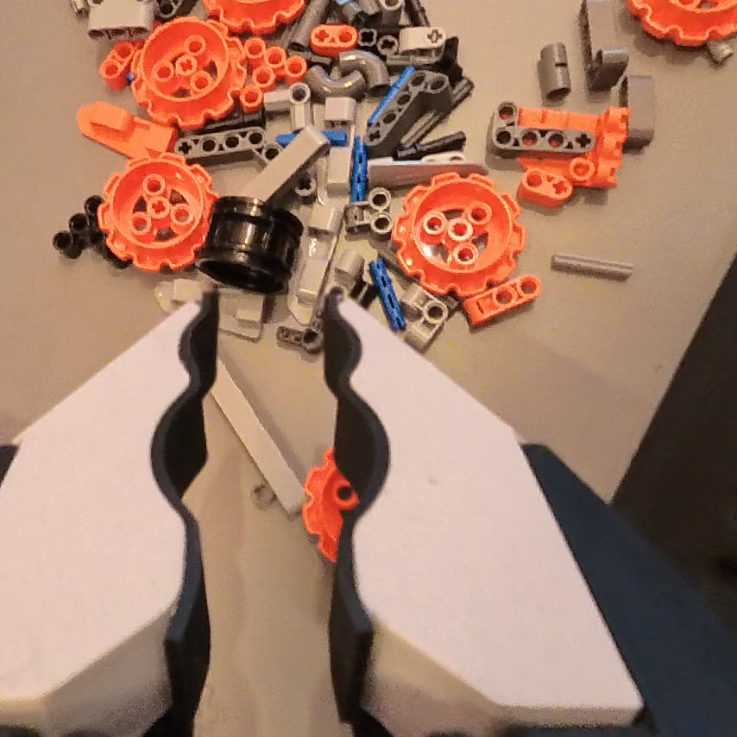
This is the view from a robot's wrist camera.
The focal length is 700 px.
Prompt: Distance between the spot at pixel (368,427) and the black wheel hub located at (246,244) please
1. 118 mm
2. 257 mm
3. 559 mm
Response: 1

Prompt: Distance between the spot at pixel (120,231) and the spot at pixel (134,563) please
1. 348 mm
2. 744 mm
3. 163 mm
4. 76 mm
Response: 3

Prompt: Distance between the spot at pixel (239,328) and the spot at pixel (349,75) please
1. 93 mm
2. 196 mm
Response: 1

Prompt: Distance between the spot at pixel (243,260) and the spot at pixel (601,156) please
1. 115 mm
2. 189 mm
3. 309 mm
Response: 1

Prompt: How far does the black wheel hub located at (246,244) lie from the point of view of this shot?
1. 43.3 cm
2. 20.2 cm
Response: 2

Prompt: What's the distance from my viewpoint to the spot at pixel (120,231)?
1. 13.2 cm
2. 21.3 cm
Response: 2

